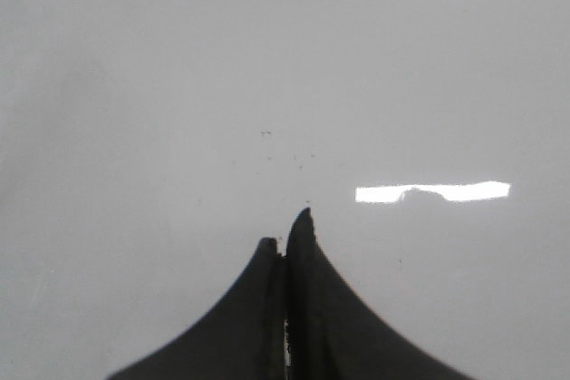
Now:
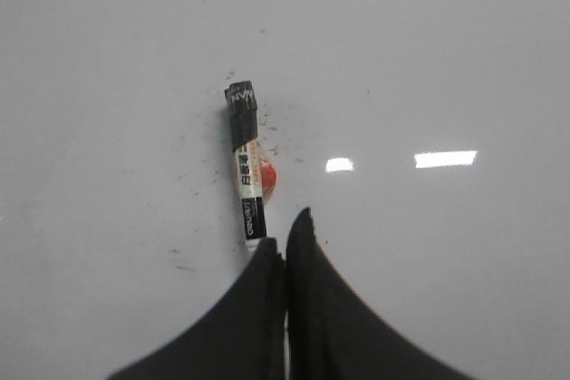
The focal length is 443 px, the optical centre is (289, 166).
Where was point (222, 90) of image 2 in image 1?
hidden
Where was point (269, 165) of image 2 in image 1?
hidden
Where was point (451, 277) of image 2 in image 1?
out of view
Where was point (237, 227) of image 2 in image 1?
hidden
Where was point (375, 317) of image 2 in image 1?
on the gripper
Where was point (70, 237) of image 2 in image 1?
out of view
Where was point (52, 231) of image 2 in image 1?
hidden
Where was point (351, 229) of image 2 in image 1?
out of view
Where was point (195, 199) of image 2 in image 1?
hidden
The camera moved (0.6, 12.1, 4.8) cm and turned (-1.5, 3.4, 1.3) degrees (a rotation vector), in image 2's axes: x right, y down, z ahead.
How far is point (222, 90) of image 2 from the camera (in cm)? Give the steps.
Same point in image 1: hidden, so can't triangulate
Estimated depth ≈ 32.7 cm
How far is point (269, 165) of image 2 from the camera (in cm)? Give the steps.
Same point in image 1: hidden, so can't triangulate
Estimated depth ≈ 31.7 cm
